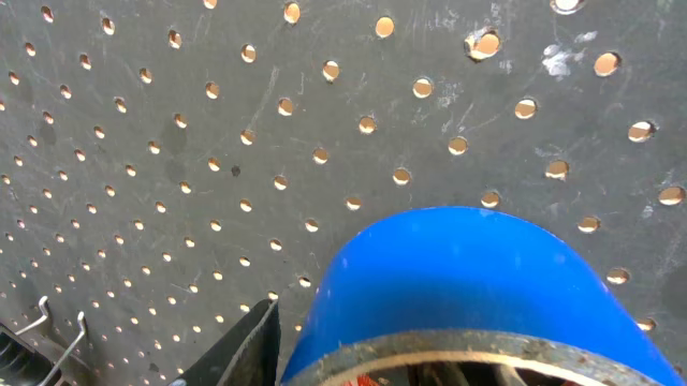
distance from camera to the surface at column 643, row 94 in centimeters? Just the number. 9.0
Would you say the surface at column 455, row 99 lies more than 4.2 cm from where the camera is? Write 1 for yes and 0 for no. 1
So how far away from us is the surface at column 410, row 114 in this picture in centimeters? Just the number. 11.0
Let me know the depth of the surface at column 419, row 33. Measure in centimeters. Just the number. 10.0
